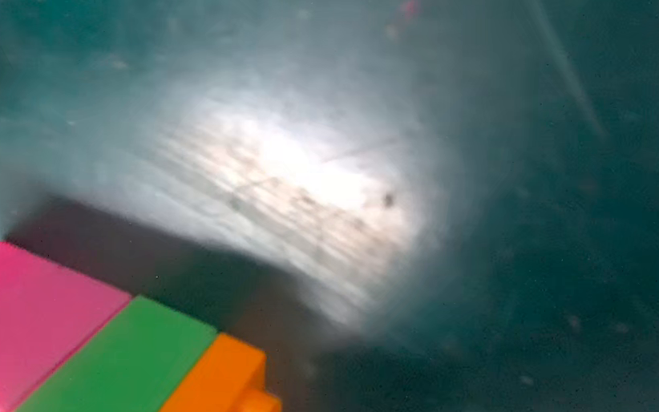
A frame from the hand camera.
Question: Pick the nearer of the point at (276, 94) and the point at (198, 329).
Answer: point at (276, 94)

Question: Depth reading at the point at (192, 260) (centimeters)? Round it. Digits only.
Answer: 10

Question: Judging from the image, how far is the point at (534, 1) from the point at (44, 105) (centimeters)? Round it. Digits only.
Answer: 8

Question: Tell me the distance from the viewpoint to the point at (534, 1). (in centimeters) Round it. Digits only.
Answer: 7

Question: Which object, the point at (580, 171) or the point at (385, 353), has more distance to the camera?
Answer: point at (385, 353)

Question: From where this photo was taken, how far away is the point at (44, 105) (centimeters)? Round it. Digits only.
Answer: 10

